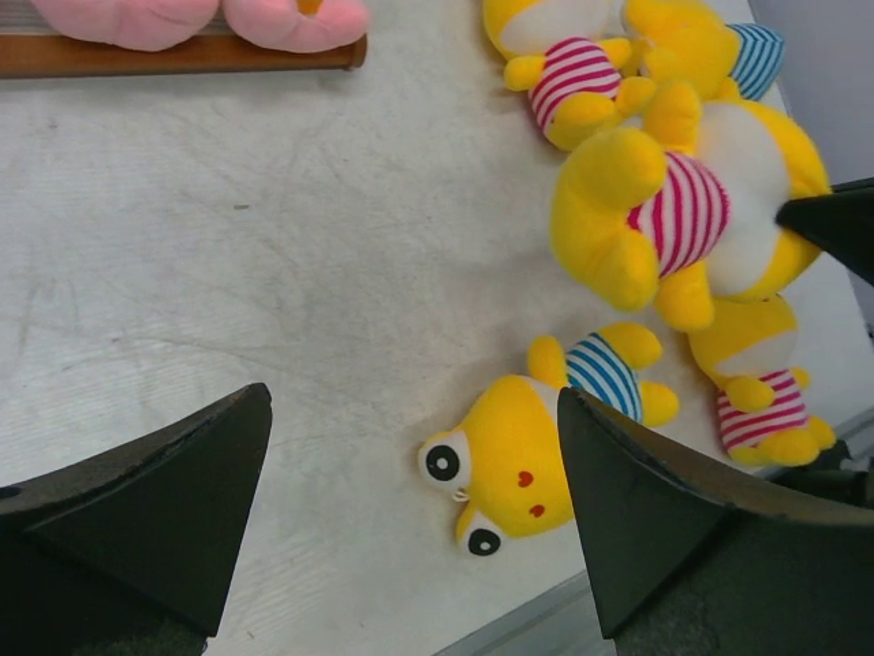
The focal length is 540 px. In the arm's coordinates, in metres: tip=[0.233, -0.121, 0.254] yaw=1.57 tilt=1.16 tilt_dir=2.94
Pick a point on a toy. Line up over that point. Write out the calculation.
Toy: pixel (496, 461)
Going straight down, the gripper lands at: (281, 432)
Gap right in the picture ≈ 0.126 m
Gap up in the picture ≈ -0.017 m
Picture right, in the arm's axes = (cos(yaw), sin(yaw)) = (cos(1.57), sin(1.57)) = (0.001, 1.000)
Picture up, in the arm's axes = (-sin(yaw), cos(yaw)) = (-1.000, 0.001)
Move = gap right * picture right + gap up * picture up = 0.126 * (0.001, 1.000) + (-0.017) * (-1.000, 0.001) = (0.017, 0.126) m
Goal = tip + move = (0.233, -0.121) + (0.017, 0.126) = (0.250, 0.005) m
Length of the move = sqrt(0.017^2 + 0.126^2) = 0.127 m
Lined up to begin with (within 0.02 m)? 0.127 >= 0.02, so no
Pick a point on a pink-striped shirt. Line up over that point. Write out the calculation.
Pink-striped shirt: pixel (684, 219)
Going straight down, the gripper lands at: (281, 432)
Gap right in the picture ≈ 0.168 m
Gap up in the picture ≈ 0.107 m
Picture right, in the arm's axes = (cos(yaw), sin(yaw)) = (cos(1.57), sin(1.57)) = (0.001, 1.000)
Picture up, in the arm's axes = (-sin(yaw), cos(yaw)) = (-1.000, 0.001)
Move = gap right * picture right + gap up * picture up = 0.168 * (0.001, 1.000) + 0.107 * (-1.000, 0.001) = (-0.107, 0.168) m
Goal = tip + move = (0.233, -0.121) + (-0.107, 0.168) = (0.126, 0.047) m
Length of the move = sqrt((-0.107)^2 + 0.168^2) = 0.199 m
Lined up to begin with (within 0.02 m)? 0.199 >= 0.02, so no
